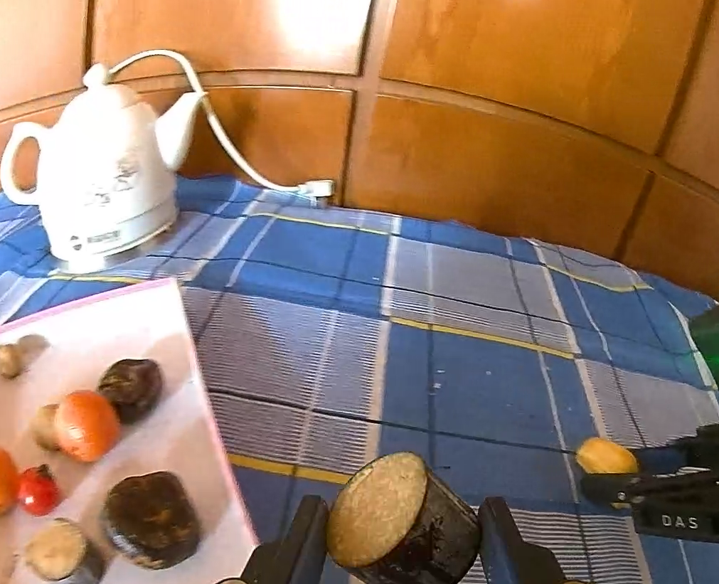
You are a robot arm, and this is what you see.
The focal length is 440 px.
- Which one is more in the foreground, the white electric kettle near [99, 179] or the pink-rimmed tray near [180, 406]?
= pink-rimmed tray
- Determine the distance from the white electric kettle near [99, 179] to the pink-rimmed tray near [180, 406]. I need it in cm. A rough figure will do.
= 24
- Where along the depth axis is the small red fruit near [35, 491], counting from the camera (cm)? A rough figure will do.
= 16
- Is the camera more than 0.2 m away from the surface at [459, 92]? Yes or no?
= Yes.
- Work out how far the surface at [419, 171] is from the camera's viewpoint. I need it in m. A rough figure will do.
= 0.53
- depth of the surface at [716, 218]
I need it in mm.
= 485
